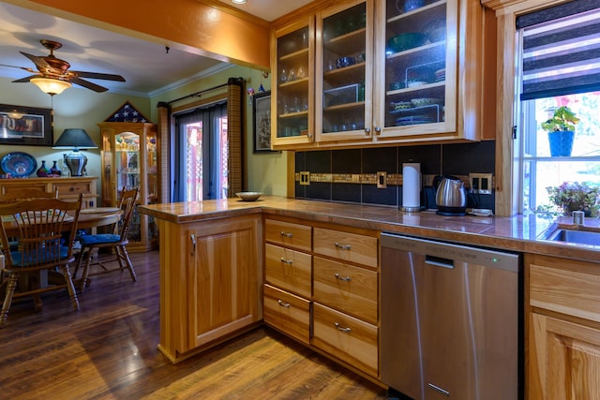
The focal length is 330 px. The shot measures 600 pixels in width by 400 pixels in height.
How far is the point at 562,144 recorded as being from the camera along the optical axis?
173 cm

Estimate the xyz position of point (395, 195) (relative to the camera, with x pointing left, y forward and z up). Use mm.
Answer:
(-623, 2193, 31)

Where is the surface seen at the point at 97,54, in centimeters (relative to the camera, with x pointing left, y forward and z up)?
(206, 341, 148)

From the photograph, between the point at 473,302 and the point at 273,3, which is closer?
the point at 473,302

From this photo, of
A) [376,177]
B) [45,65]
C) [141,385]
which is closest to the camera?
[141,385]

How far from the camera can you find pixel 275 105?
8.64ft

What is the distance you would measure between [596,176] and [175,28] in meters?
2.50

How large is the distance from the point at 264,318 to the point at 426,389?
3.73ft

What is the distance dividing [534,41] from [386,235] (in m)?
1.28

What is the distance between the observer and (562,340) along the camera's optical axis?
3.80 feet

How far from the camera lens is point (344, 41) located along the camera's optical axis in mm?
2230

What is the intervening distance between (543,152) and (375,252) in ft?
3.60

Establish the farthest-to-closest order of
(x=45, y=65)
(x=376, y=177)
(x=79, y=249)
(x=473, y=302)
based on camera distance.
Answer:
(x=79, y=249) > (x=45, y=65) > (x=376, y=177) > (x=473, y=302)

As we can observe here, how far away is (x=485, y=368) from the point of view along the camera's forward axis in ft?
4.29

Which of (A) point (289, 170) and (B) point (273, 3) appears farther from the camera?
(A) point (289, 170)

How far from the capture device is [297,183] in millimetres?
2855

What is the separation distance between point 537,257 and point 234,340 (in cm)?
177

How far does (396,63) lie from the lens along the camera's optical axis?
194cm

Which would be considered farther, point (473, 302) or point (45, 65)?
point (45, 65)

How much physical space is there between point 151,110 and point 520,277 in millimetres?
5272

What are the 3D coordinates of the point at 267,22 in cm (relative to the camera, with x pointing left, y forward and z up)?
(25, 263, 140)

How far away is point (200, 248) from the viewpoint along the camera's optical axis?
1929 mm

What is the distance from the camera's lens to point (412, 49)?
6.12ft
